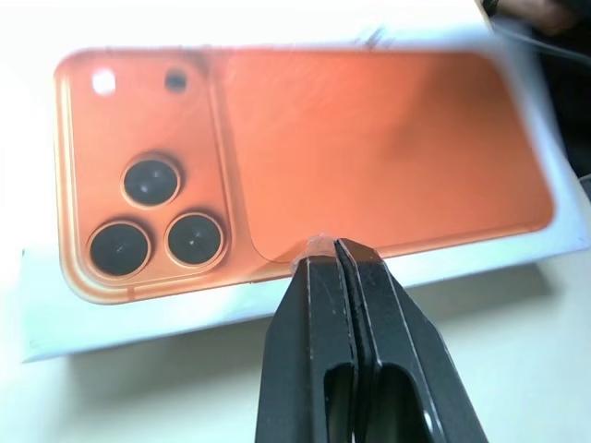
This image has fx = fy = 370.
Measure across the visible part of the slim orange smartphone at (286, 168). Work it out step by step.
Real span ~ 18.0 cm
Endpoints: (58, 178), (536, 159)
Span in pixels = sqrt((536 - 58)**2 + (178 - 159)**2) = 478 px
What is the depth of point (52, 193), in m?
0.109
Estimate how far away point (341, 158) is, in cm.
12.8
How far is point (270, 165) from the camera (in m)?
0.123
